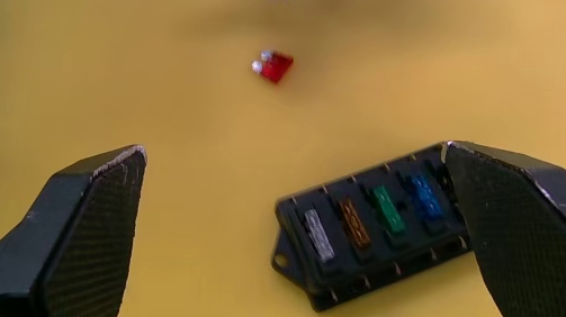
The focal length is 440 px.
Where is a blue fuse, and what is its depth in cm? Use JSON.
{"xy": [428, 205], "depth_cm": 18.1}
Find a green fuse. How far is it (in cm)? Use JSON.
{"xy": [395, 223], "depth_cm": 17.9}
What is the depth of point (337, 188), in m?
0.193
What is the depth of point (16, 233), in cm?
6.3
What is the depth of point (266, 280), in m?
0.198
